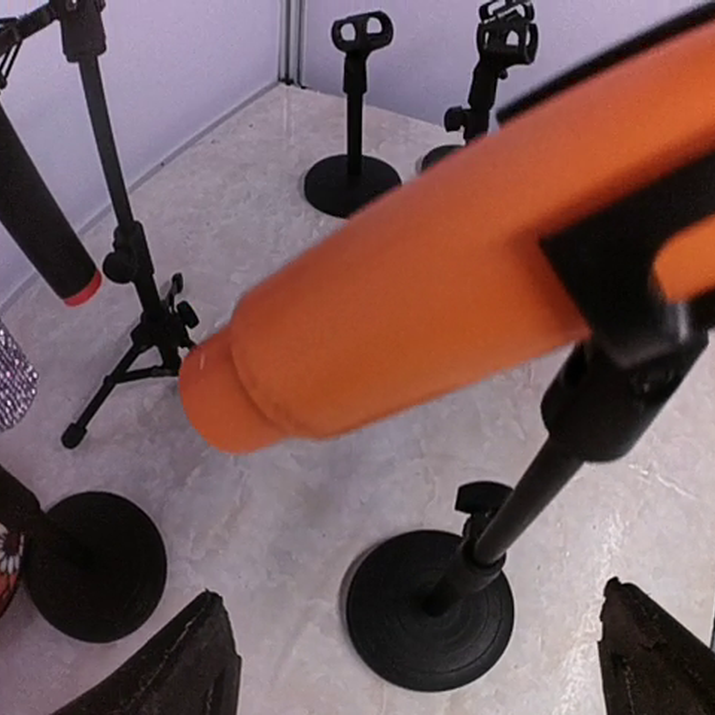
The black microphone located at (x=14, y=178) right of hand? Return a boolean.
false

Can you tell me whether moving the gripper 100 millimeters forward would bring its fingertips beyond the black microphone located at (x=14, y=178)? Return a boolean.
false

What's the vertical direction in the image for the gripper to retreat from the black microphone located at (x=14, y=178)?
down

